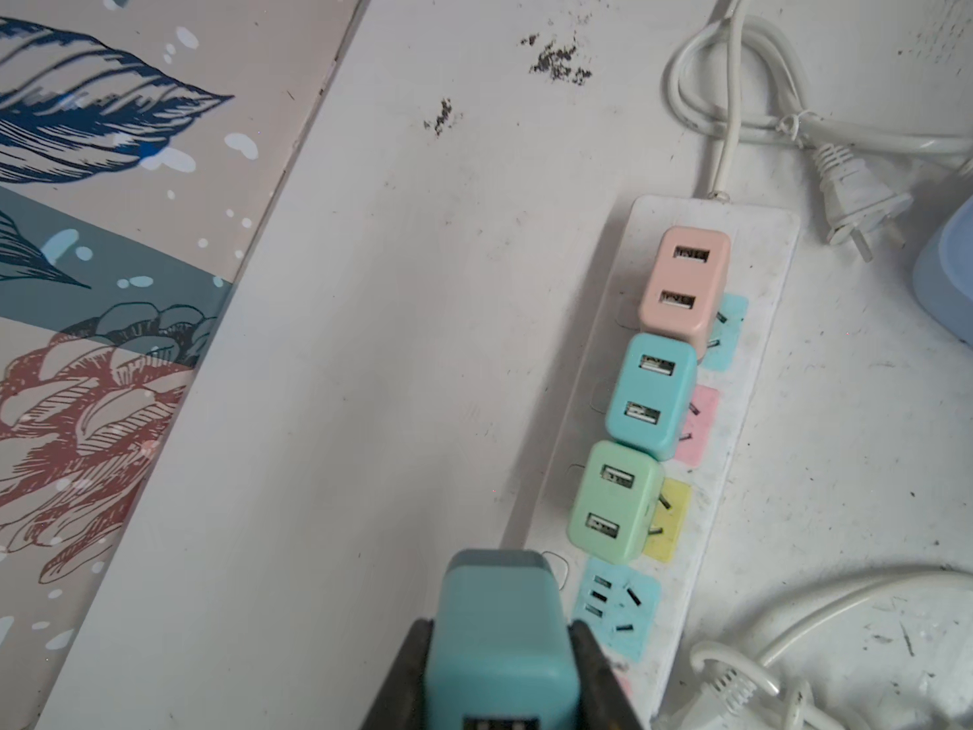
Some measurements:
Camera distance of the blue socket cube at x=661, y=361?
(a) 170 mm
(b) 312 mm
a
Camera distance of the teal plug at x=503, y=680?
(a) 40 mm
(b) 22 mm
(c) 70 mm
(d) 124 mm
c
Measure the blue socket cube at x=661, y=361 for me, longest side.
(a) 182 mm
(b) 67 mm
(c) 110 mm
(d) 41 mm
d
